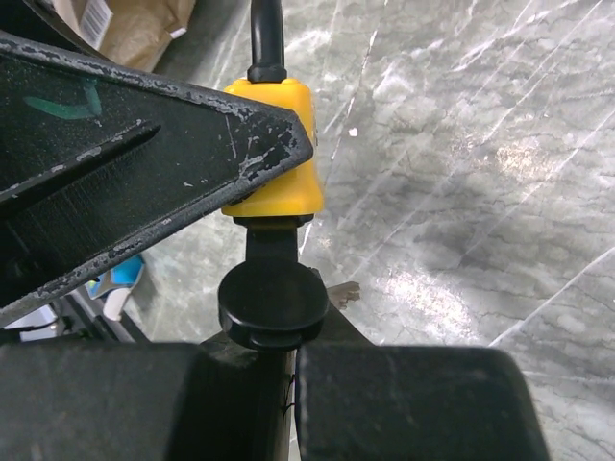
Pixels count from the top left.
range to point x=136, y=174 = 90mm.
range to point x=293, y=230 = 104mm.
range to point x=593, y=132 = 161mm.
